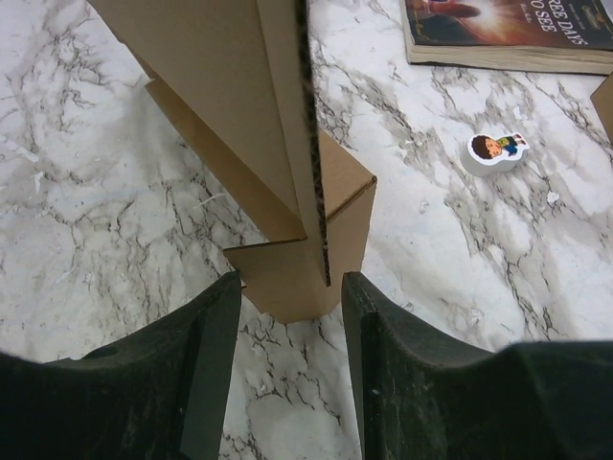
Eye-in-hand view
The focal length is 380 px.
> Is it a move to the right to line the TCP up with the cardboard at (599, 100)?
yes
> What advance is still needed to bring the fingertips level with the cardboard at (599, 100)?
21.4 centimeters or so.
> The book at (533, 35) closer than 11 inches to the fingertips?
no
